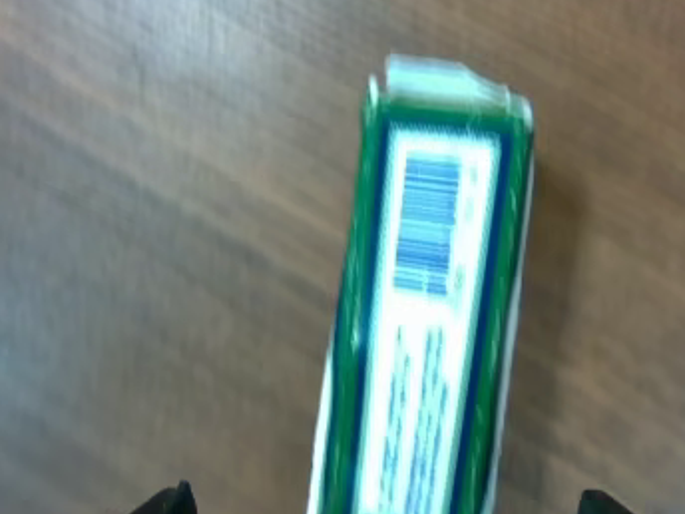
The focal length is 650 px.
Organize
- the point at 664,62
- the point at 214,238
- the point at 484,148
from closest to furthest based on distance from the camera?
1. the point at 484,148
2. the point at 664,62
3. the point at 214,238

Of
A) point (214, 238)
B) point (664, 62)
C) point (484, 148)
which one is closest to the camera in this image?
point (484, 148)

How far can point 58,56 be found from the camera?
15.2 centimetres

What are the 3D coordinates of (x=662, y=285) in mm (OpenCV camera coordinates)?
(66, 6, 128)

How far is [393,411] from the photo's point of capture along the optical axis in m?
0.111

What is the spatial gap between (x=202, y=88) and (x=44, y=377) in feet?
0.261

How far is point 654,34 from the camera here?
125 mm

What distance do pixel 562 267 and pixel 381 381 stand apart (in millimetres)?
48

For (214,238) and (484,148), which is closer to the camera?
(484,148)

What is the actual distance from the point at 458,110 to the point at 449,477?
62 mm

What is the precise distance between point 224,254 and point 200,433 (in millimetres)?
43

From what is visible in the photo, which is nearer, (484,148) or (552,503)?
(484,148)

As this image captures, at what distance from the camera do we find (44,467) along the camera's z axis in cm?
16.3

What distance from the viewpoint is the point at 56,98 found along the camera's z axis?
0.503 feet

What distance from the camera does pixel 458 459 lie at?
0.109 metres

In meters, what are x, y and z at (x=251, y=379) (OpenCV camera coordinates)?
(-0.020, 0.028, 0.149)

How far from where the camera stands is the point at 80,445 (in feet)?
0.524

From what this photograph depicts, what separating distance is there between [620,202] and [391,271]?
0.054 metres

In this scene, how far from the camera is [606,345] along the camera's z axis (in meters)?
0.131

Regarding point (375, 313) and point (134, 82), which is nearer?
point (375, 313)

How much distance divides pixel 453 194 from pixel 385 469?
50mm

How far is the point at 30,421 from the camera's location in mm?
162

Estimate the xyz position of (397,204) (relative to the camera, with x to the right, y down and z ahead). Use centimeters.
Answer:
(0.9, -0.9, 10.6)
